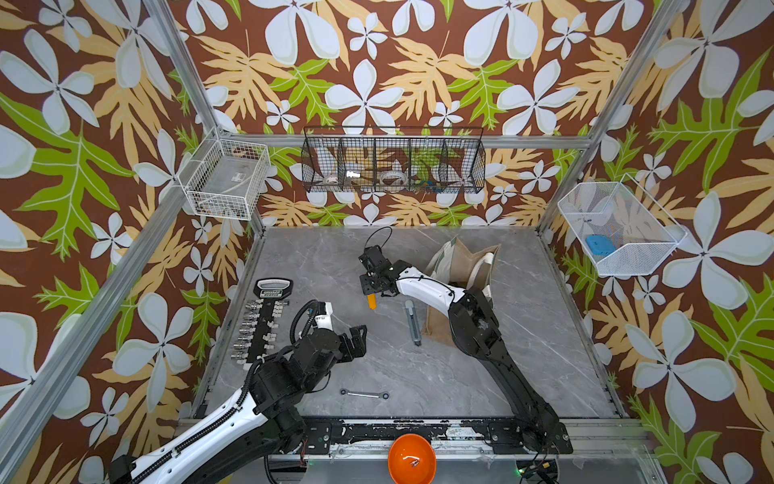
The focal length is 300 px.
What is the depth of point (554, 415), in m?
0.672
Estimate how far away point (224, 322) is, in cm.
101.2
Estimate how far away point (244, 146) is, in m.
0.921
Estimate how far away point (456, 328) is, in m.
0.615
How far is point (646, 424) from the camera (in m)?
0.765
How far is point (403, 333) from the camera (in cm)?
94.2
